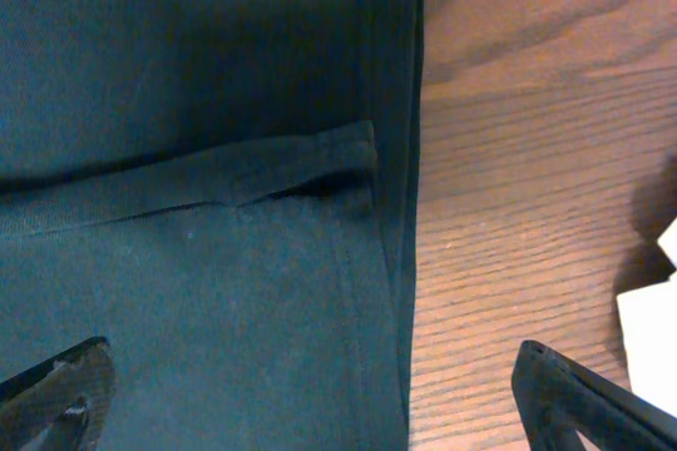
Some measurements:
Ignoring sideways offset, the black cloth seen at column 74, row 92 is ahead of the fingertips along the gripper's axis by 2.8 in.
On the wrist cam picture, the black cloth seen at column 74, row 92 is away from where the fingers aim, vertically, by 2.2 in up.
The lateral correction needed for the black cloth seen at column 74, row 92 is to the left.
